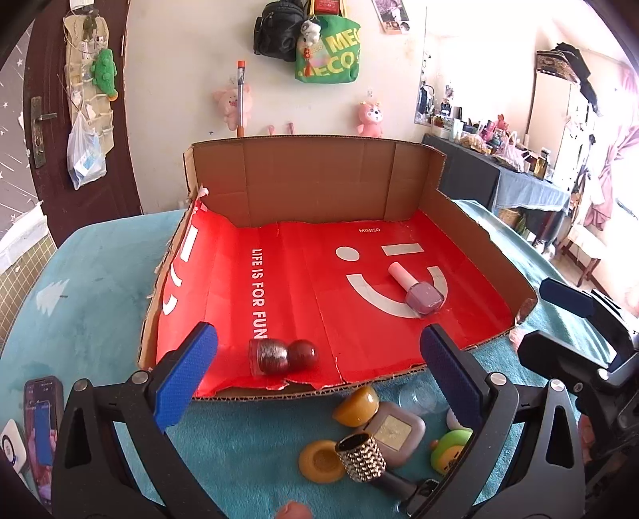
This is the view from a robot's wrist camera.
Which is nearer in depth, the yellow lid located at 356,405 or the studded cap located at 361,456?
The studded cap.
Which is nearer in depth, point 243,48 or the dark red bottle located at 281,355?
The dark red bottle located at 281,355.
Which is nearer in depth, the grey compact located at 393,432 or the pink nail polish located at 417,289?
The grey compact.
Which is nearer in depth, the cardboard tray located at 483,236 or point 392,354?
Point 392,354.
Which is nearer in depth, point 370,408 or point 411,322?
Point 370,408.
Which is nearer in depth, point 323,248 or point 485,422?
Point 485,422.
